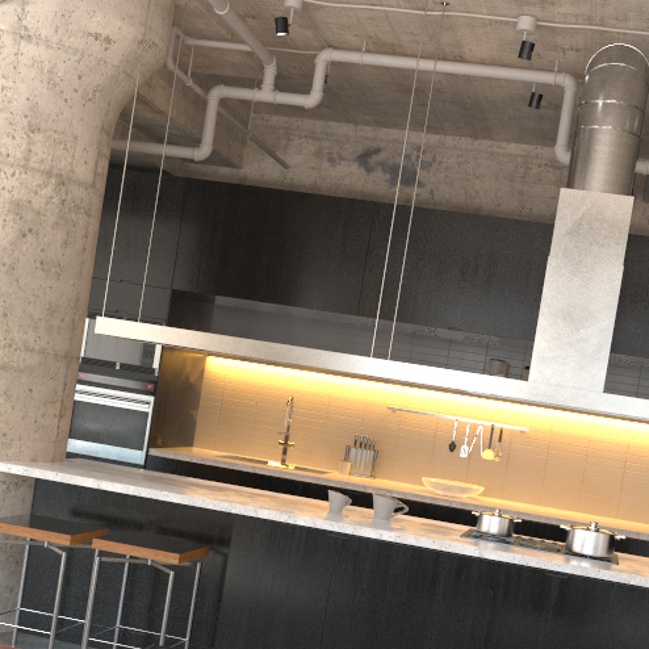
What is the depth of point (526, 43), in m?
6.355
